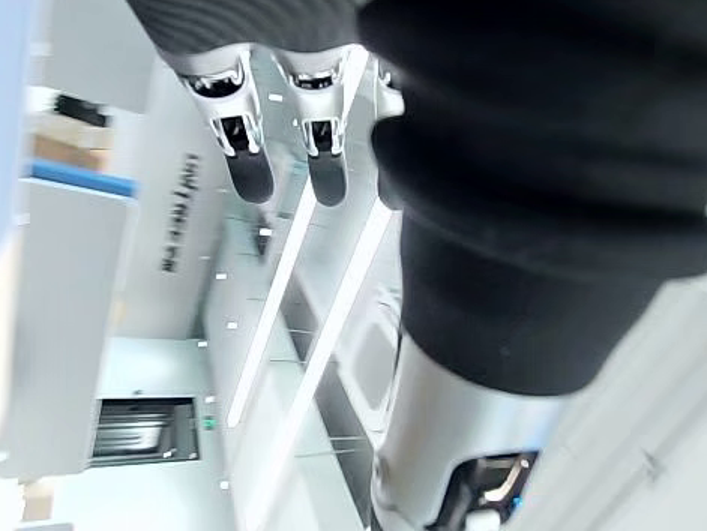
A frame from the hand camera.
How far is the point at (389, 446) to the point at (281, 3) (cm)? Digits only. -> 7.4
Give an estimate of the distance between the point at (219, 39) and the point at (443, 474). Give it in cm. Digits only. -> 8.0
The point at (389, 446) closer than 4.8 cm to the lens? -> No.
Estimate depth: the point at (427, 488). Give it in cm. Digits only. -> 8.0
Estimate the camera's range to the point at (281, 3). Give it in cm. Digits only. -> 6.4
Tell me which of the point at (629, 261) and the point at (219, 39) sits nearer to the lens. -> point at (629, 261)
Is the point at (290, 9) at less than 4 cm from the camera? -> No.
i need the depth for the point at (443, 474)
Give it in cm. Digits only. -> 7.8
